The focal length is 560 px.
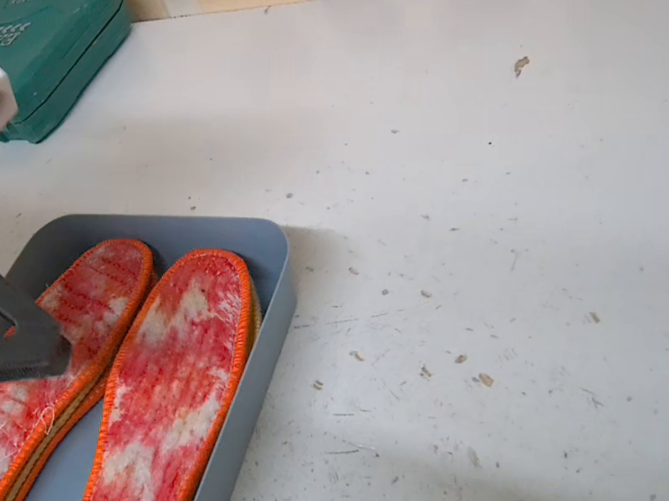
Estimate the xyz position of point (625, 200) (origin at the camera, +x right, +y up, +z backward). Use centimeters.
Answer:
(14.2, 2.0, -32.3)

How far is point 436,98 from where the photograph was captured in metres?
0.412

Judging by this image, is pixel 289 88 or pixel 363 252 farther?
pixel 289 88

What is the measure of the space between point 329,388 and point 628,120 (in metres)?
0.221

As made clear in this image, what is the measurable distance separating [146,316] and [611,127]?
277 mm

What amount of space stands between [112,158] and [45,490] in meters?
0.275

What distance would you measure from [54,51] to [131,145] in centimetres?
13.3

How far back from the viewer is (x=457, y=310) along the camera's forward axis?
0.972 feet

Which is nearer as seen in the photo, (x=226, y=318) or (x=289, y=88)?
(x=226, y=318)

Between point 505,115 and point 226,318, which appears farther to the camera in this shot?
point 505,115

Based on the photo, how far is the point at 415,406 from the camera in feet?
0.872

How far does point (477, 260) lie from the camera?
31.5cm

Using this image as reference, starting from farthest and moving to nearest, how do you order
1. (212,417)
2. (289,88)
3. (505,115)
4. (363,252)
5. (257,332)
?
(289,88)
(505,115)
(363,252)
(257,332)
(212,417)

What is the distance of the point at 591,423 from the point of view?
0.813 ft

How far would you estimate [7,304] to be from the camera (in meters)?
0.200

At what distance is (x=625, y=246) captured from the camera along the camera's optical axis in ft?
0.996

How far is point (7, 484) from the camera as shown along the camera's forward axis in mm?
248

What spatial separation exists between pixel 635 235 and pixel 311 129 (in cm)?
21.1

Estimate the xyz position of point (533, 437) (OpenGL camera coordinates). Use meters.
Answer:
(0.081, -0.075, -0.248)

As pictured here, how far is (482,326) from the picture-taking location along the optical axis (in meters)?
0.288

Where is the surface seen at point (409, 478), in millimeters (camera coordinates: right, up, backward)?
(31, -93, -244)

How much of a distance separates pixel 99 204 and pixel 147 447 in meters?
0.240

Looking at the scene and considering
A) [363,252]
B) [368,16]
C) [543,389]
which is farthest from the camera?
[368,16]
